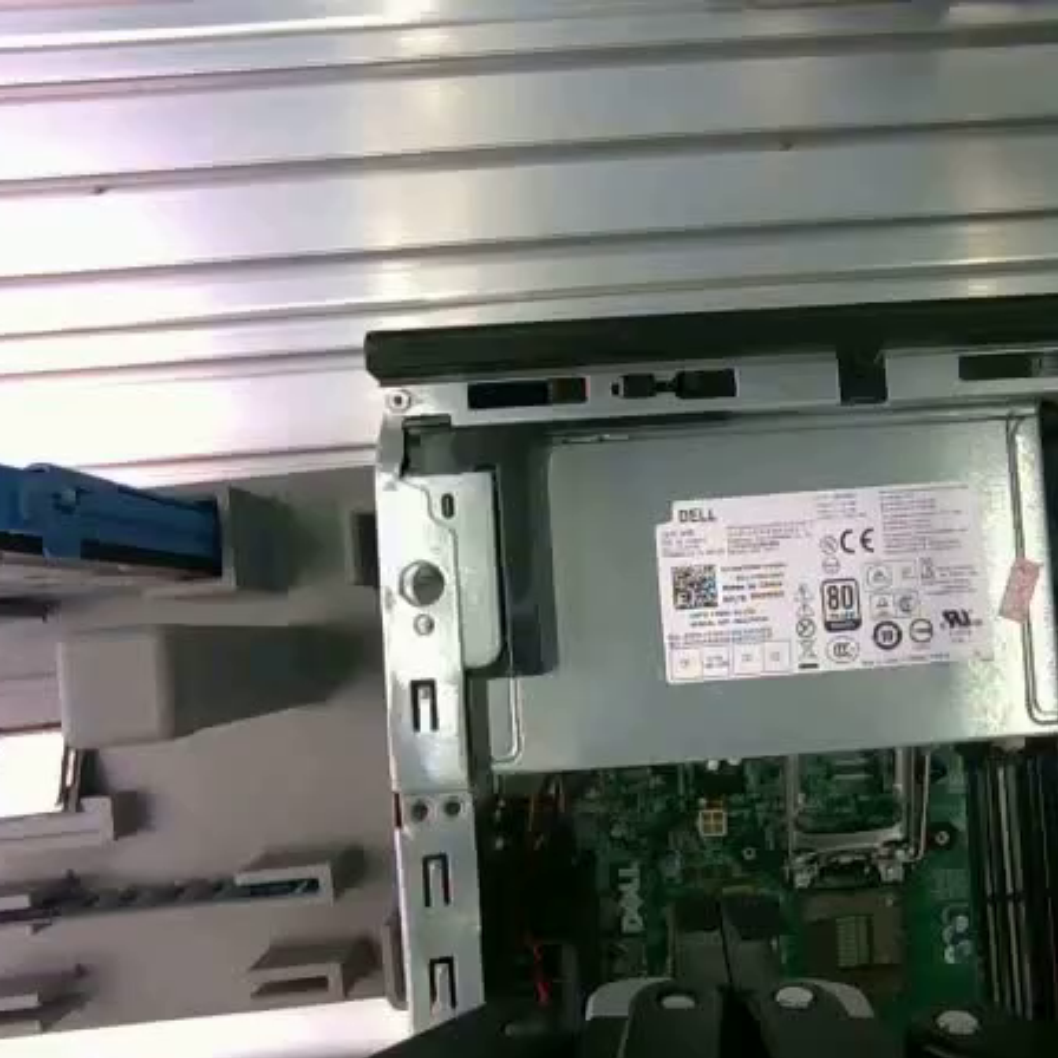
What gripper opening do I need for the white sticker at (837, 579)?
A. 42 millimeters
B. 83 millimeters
A. 42 millimeters
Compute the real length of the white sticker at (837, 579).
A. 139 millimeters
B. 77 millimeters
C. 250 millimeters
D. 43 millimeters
B. 77 millimeters
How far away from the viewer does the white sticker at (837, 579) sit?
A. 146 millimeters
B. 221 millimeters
B. 221 millimeters
